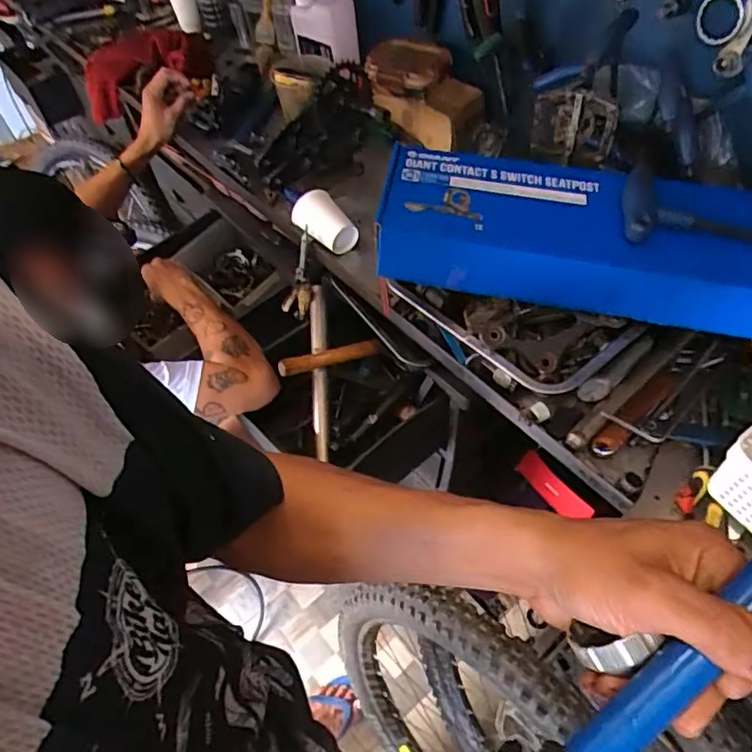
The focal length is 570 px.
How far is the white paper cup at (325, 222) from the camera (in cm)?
88.7
